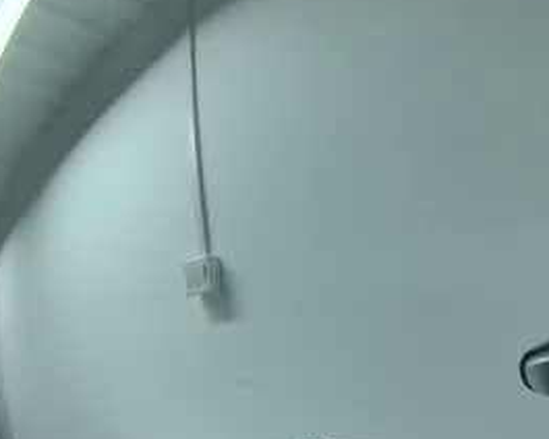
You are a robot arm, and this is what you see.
Q: Which sits further from the lens, the surface at <521, 274> or the surface at <92, 326>?
A: It's the surface at <92, 326>.
Q: Find the real distance, not the image one, between the surface at <527, 119> and the surface at <411, 212>. Use inches. A rough figure will do.
A: ~10 inches
Q: Based on this photo, what's the distance between the surface at <521, 274> and the surface at <154, 253>, in inches? A rough figure will do.
A: Just about 36 inches.
Q: Could you check which is nearer to the camera, the surface at <299, 77> or the surface at <479, 427>?
A: The surface at <479, 427>.
Q: In this photo, does the surface at <527, 119> lie less than 10 inches from the point the shot was taken from? Return a boolean.
A: false
